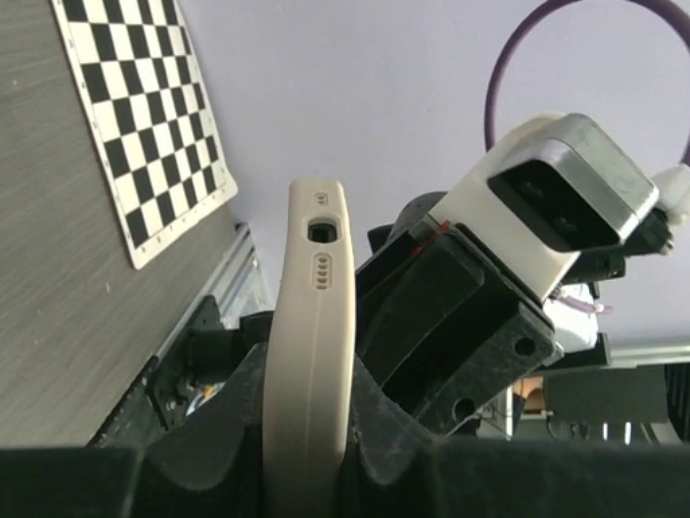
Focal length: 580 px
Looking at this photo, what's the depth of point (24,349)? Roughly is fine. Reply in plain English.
From the viewpoint of this photo, point (24,349) is 17 inches away.
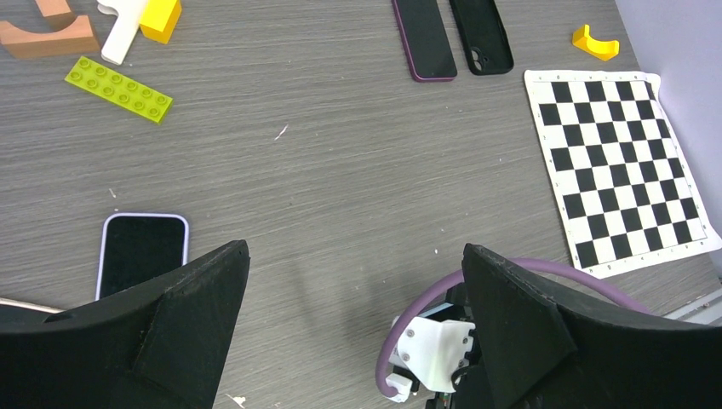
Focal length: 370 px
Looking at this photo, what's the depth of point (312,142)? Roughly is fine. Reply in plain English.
From the viewpoint of this photo, point (312,142) is 18 inches away.
